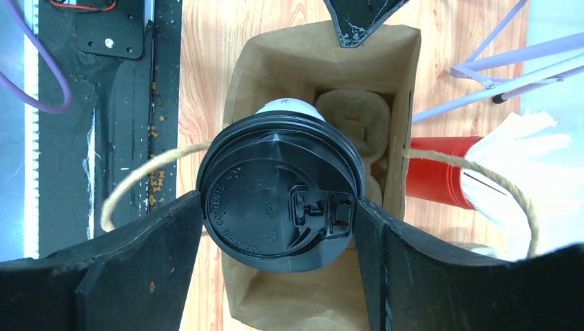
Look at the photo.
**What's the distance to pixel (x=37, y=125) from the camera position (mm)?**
337

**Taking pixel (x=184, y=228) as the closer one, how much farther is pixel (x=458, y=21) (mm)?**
444

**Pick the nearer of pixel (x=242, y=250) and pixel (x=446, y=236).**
pixel (x=242, y=250)

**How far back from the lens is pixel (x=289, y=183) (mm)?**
137

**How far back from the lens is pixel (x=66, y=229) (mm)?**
354

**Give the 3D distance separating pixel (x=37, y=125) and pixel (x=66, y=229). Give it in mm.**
126

